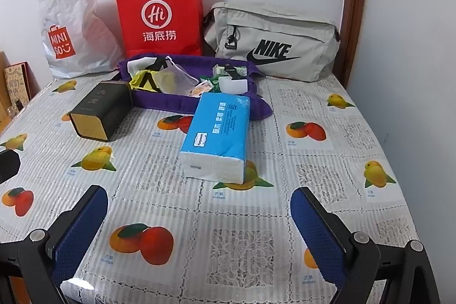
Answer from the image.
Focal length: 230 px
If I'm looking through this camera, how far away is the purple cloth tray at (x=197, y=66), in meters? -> 0.611 meters.
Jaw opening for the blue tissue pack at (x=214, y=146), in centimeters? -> 8.4 centimeters.
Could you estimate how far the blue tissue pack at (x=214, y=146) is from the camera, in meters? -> 0.306 meters.
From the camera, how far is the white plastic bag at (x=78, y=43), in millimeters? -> 534 millimeters.
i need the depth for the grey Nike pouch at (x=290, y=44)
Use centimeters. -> 52.7 centimeters.
